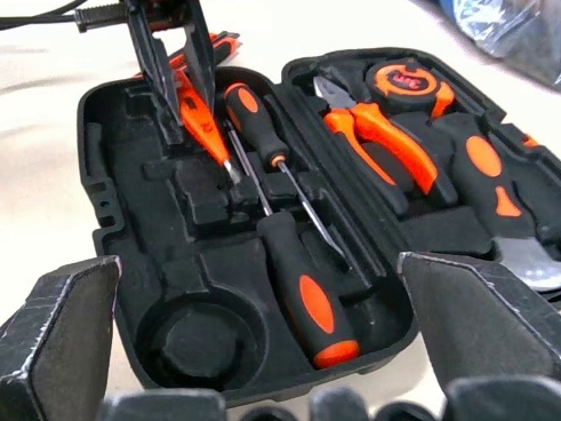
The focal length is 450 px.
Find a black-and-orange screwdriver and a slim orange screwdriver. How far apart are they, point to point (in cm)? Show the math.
Black-and-orange screwdriver: pixel (322, 327), depth ≈ 21.0 cm
Slim orange screwdriver: pixel (201, 124), depth ≈ 29.1 cm
Gap across the image ≈ 13.3 cm
Depth gap = 29.1 - 21.0 = 8.1 cm
Total distance = √(gap across the image² + depth gap²) = √(13.3² + 8.1²) = 15.6 cm
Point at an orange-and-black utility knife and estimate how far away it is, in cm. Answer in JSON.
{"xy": [374, 127], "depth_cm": 30.5}
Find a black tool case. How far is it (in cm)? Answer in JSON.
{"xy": [201, 315], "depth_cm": 21.6}
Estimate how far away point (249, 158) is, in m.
0.288
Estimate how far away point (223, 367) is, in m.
0.200
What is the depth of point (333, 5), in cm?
50.0
